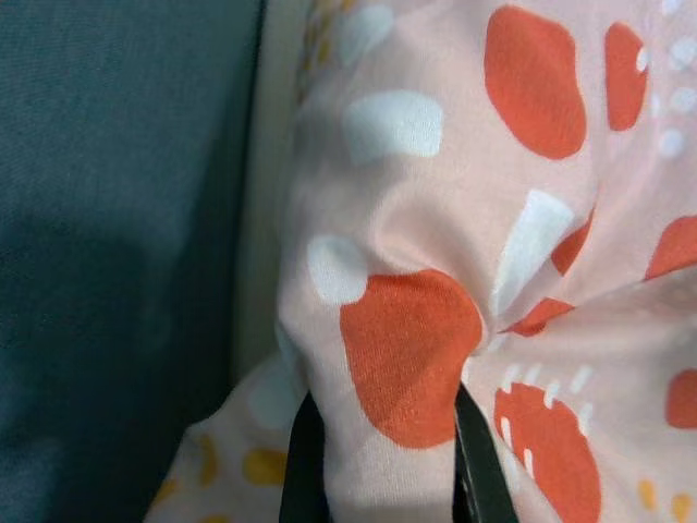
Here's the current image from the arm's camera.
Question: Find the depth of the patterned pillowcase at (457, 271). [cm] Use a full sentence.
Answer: The camera is separated from the patterned pillowcase at (457, 271) by 8.1 centimeters.

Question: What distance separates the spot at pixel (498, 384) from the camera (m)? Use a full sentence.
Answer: The spot at pixel (498, 384) is at a depth of 0.123 meters.

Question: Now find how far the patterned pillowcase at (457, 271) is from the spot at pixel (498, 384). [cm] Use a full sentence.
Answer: In the real scene, the spot at pixel (498, 384) and the patterned pillowcase at (457, 271) are separated by 5.8 centimeters, point to point.

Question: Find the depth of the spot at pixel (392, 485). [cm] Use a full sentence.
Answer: The distance from the camera to the spot at pixel (392, 485) is 6.5 centimeters.

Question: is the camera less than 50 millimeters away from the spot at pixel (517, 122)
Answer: no

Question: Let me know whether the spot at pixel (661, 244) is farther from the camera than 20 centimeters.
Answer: no

